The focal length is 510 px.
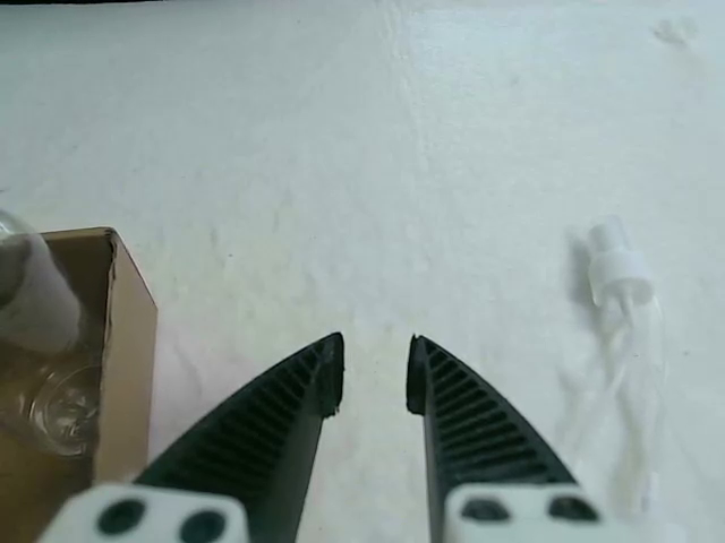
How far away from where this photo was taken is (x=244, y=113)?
0.953ft

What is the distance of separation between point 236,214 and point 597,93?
0.23m

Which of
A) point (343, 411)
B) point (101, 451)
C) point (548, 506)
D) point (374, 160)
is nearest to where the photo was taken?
point (548, 506)

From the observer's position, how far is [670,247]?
252 millimetres

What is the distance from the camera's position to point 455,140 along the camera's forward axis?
0.941 feet

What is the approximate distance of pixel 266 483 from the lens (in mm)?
83

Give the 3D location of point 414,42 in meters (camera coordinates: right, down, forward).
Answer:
(0.027, -0.152, 0.338)

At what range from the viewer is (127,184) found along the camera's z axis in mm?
256

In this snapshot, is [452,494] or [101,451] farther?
[101,451]

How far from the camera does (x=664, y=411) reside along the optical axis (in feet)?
0.67

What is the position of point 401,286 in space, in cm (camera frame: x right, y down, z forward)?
(1.3, 0.7, 23.0)

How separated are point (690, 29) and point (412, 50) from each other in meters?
0.21

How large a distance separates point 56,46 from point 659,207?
36.6 cm

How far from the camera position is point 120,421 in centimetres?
15.2

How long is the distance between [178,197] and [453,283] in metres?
0.14

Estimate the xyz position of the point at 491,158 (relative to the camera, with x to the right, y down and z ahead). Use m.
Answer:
(0.065, -0.062, 0.280)

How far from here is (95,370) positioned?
0.20 meters

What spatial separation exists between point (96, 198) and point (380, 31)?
20.9 cm

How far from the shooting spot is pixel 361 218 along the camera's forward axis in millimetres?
251

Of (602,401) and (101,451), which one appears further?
(602,401)

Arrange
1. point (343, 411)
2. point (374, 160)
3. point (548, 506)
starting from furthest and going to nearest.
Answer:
point (374, 160) → point (343, 411) → point (548, 506)

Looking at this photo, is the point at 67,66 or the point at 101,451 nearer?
the point at 101,451

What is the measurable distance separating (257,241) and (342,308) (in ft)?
0.18
